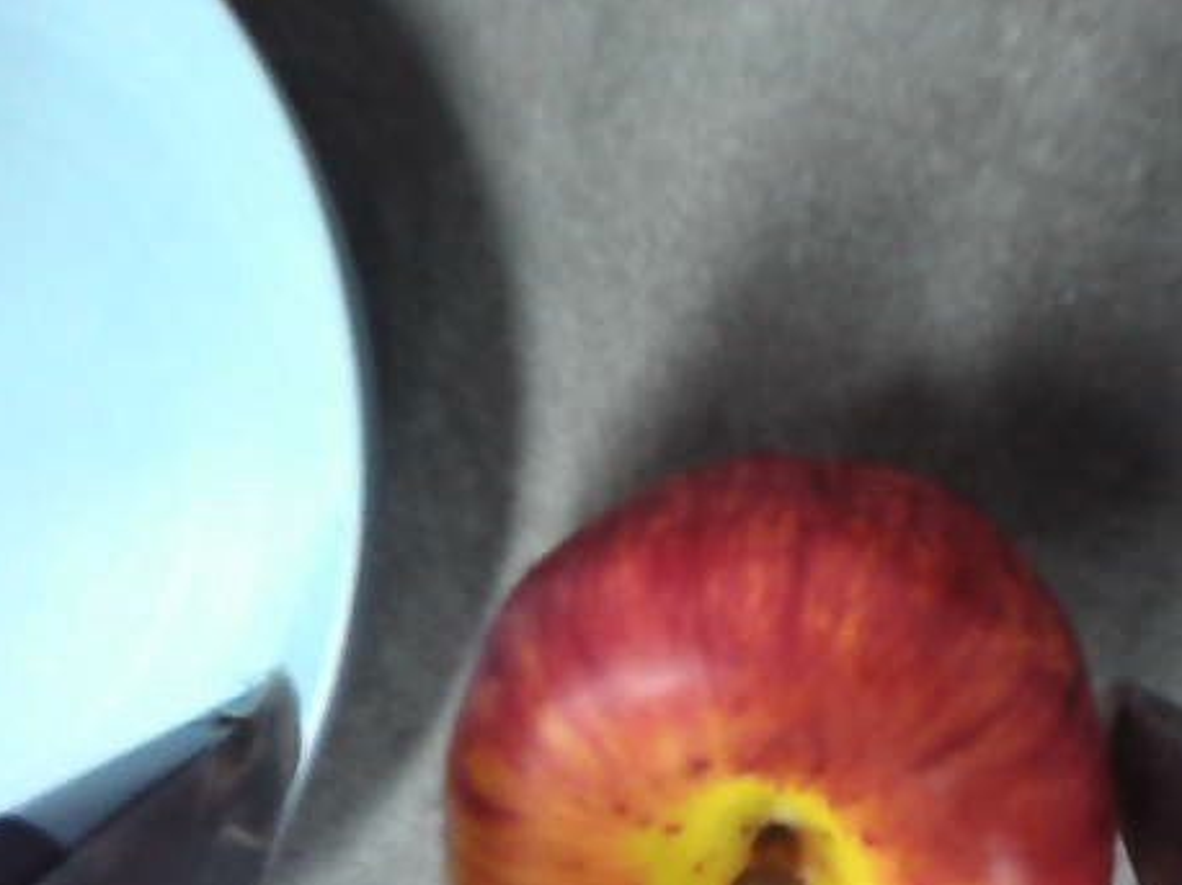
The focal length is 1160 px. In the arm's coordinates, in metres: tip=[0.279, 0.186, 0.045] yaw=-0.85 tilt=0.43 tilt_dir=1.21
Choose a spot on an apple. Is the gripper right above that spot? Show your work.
Apple: pixel (775, 772)
Where the gripper would land: (705, 711)
Gap right in the picture ≈ 0.012 m
Gap up in the picture ≈ 0.000 m
Picture right, in the arm's axes = (cos(yaw), sin(yaw)) = (cos(-0.85), sin(-0.85)) = (0.660, -0.751)
Picture up, in the arm's axes = (-sin(yaw), cos(yaw)) = (0.751, 0.660)
Move = gap right * picture right + gap up * picture up = 0.012 * (0.660, -0.751) + 0.000 * (0.751, 0.660) = (0.008, -0.009) m
Goal = tip + move = (0.279, 0.186) + (0.008, -0.009) = (0.287, 0.177) m
Distance to move = sqrt(0.008^2 + (-0.009)^2) = 0.012 m
Lined up (within 0.02 m)? 0.012 < 0.02, so yes
